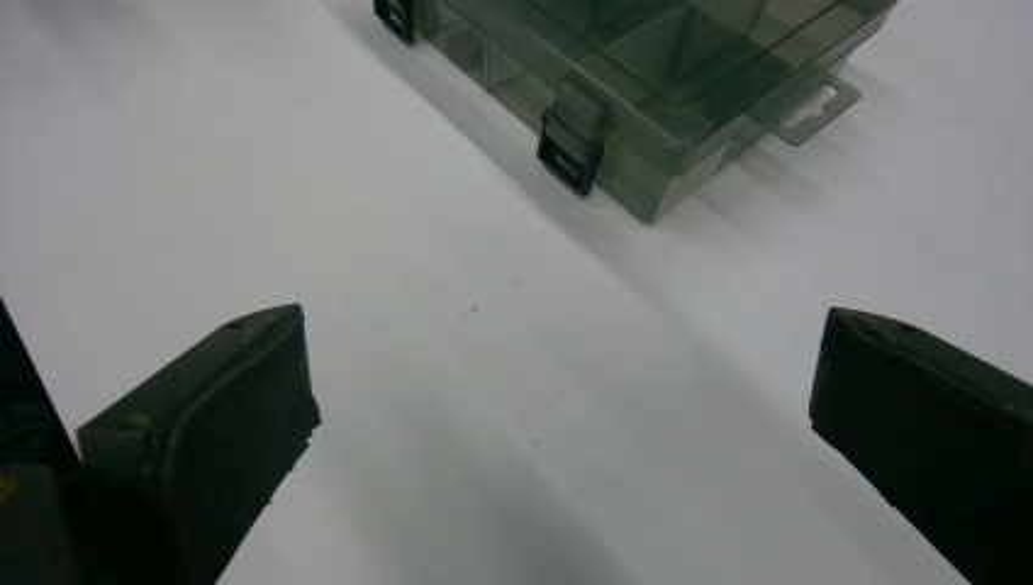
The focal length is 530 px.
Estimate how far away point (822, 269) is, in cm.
19.6
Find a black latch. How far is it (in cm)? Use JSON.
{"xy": [576, 115], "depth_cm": 18.3}
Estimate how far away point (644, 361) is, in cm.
17.6
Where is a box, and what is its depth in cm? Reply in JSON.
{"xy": [632, 115], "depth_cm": 16.9}
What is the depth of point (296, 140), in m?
0.218
